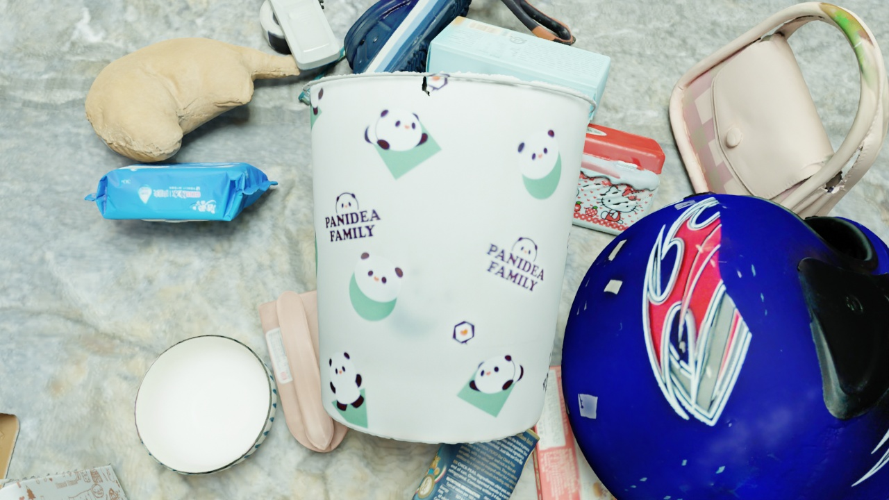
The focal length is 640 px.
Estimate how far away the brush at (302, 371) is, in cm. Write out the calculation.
Edge pixels: (285, 291), (323, 452)
Real span across the line of sight ≈ 15.0 cm
Span in pixels = sqrt((323 - 285)^2 + (452 - 291)^2) = 165 px
Distance = focal length * real span / span in pixels = 640 * 15.0 / 165 = 58.2 cm
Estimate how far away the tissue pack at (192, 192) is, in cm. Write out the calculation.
Edge pixels: (86, 196), (266, 191)
Real span across the line of sight ≈ 17.3 cm
Span in pixels = sqrt((266 - 86)^2 + (196 - 191)^2) = 180 px
Distance = focal length * real span / span in pixels = 640 * 17.3 / 180 = 61.5 cm
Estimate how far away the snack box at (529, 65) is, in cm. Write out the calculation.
Edge pixels: (431, 40), (604, 89)
Real span across the line of sight ≈ 18.2 cm
Span in pixels = sqrt((604 - 431)^2 + (89 - 40)^2) = 180 px
Distance = focal length * real span / span in pixels = 640 * 18.2 / 180 = 64.7 cm
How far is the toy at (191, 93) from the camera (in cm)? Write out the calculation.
Edge pixels: (132, 159), (291, 56)
Real span across the line of sight ≈ 19.5 cm
Span in pixels = sqrt((291 - 132)^2 + (159 - 56)^2) = 189 px
Distance = focal length * real span / span in pixels = 640 * 19.5 / 189 = 66.0 cm
